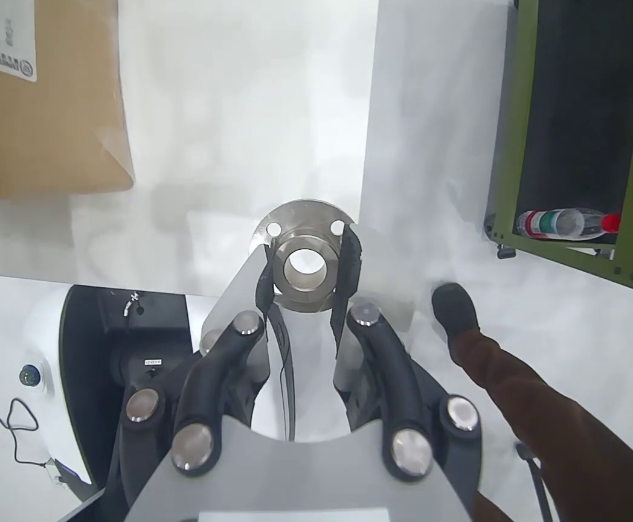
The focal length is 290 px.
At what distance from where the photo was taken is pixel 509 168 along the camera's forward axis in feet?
2.086

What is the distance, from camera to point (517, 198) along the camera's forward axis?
628 mm

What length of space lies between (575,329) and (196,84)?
1.126 metres

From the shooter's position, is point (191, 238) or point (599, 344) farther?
point (599, 344)

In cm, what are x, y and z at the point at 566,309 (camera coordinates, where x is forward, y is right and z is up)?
(82.9, 73.0, -14.3)

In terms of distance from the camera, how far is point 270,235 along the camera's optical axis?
0.131 m

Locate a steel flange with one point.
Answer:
[301, 218]

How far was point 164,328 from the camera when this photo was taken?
0.660 meters

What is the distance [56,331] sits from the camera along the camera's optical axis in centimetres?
55.4

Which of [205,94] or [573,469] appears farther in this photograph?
[573,469]

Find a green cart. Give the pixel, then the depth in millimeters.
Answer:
(517,93), 597 millimeters

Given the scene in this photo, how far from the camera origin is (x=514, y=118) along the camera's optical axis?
2.010ft

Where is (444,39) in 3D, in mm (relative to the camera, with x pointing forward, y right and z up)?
(688, 319, 554)

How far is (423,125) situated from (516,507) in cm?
134.0

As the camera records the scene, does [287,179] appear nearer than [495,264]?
Yes

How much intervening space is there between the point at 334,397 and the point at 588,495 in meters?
0.635

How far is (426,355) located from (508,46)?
2.795 ft

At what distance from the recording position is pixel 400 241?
786 millimetres

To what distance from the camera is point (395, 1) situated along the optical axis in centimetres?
67.2
